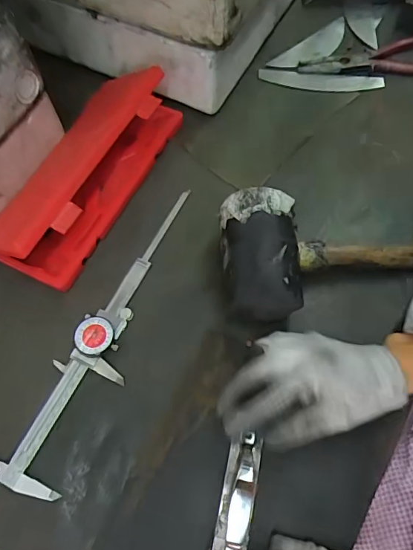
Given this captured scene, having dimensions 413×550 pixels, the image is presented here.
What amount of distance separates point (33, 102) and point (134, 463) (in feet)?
1.150

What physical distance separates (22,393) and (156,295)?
15.3cm

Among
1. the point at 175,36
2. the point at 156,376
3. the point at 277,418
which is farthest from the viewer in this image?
the point at 175,36

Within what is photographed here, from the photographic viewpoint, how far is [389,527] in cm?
46.7

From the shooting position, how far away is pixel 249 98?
541 millimetres

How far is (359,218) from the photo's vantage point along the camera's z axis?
0.470 metres

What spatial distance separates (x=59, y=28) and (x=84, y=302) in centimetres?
34.1

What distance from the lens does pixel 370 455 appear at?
371 millimetres

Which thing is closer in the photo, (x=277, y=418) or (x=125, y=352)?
(x=277, y=418)

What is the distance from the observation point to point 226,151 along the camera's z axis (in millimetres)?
506

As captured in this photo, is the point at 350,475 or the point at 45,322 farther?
the point at 45,322

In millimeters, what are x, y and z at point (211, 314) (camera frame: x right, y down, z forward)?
(5, 39, 428)

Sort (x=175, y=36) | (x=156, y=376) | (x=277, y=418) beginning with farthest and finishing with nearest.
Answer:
(x=175, y=36)
(x=156, y=376)
(x=277, y=418)

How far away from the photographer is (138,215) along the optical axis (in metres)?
0.477

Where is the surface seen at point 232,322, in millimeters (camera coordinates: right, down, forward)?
(26, 46, 425)

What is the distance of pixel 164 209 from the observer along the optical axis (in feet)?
1.591

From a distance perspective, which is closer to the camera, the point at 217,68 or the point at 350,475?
the point at 350,475

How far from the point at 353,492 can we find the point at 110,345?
0.247 meters

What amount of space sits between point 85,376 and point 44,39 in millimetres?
430

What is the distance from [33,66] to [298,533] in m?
0.466

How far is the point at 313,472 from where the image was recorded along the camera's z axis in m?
0.363

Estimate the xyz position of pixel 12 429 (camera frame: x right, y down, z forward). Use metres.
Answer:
(-0.174, 0.138, 0.392)

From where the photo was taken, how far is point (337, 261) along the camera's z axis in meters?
0.414
